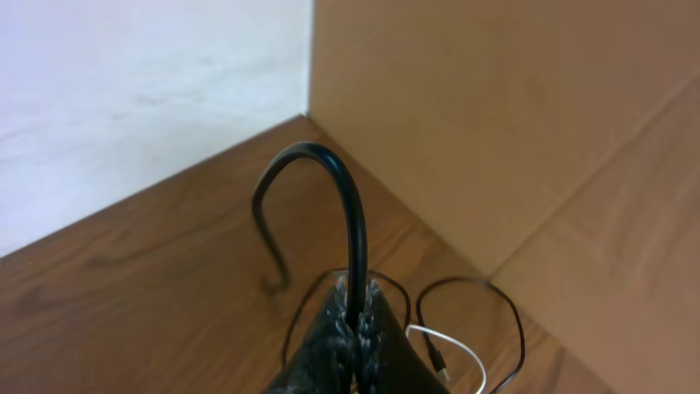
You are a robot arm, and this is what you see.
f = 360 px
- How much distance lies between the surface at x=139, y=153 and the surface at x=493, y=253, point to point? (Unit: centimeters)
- Roughly 49.4 cm.
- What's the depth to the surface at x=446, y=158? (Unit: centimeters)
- The surface at x=446, y=158 sits about 45.5 cm away.
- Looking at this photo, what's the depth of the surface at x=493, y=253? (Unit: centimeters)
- About 46.9 cm from the camera.
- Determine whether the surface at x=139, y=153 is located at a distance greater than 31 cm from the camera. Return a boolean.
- true
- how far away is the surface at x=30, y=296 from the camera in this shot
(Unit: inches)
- 16.6 in or so.
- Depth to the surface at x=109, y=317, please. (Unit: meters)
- The depth is 0.414 m.
